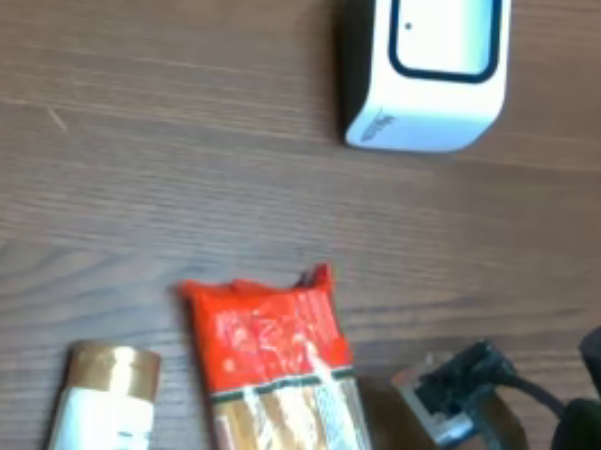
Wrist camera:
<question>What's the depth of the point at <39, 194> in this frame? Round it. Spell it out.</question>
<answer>Seventeen inches</answer>
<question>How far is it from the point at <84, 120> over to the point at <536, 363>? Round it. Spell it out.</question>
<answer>Thirteen inches</answer>
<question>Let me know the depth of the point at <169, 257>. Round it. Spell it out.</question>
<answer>Eighteen inches</answer>
